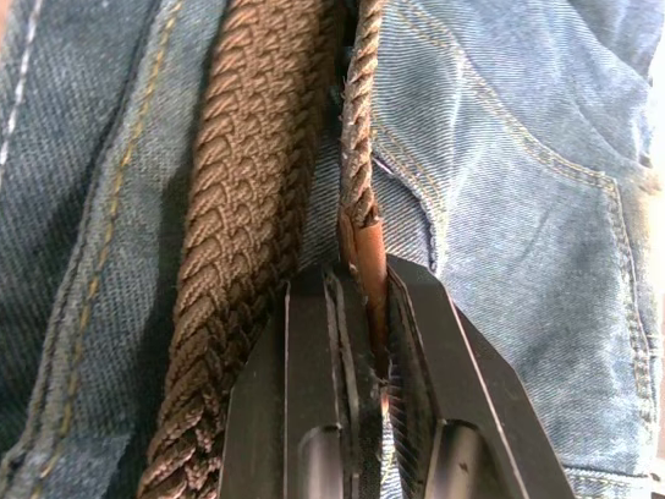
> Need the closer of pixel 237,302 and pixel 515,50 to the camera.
Comparing pixel 237,302 and pixel 515,50, the smaller distance from the camera belongs to pixel 237,302.
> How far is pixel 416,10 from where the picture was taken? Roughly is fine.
Pixel 416,10 appears at a camera distance of 130 mm.
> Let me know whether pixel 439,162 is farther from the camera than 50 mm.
yes
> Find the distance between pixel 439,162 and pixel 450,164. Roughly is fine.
The vector from pixel 439,162 to pixel 450,164 has a length of 5 mm.
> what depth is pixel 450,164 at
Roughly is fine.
Pixel 450,164 is at a depth of 125 mm.
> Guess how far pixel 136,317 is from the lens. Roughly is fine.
Pixel 136,317 appears at a camera distance of 76 mm.
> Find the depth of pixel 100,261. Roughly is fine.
The range from the camera to pixel 100,261 is 74 mm.
